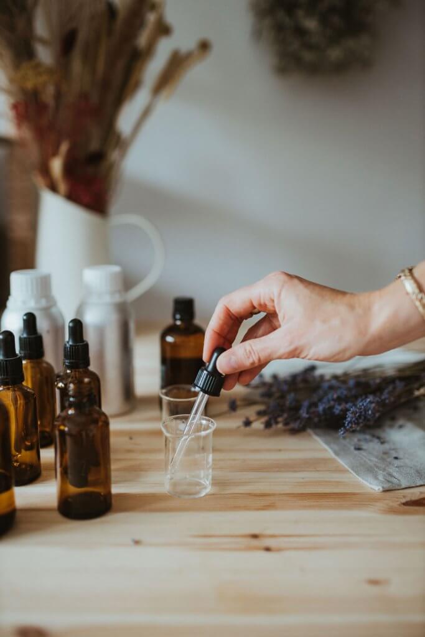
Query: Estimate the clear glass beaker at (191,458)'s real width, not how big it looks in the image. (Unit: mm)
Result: 34
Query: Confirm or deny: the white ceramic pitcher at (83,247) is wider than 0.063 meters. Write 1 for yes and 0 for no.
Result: 1
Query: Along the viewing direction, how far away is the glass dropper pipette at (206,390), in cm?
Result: 68.8
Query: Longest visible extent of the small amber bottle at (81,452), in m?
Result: 0.100
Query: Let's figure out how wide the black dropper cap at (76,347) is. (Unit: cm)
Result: 1.7
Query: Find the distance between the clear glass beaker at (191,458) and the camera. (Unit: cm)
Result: 68.5
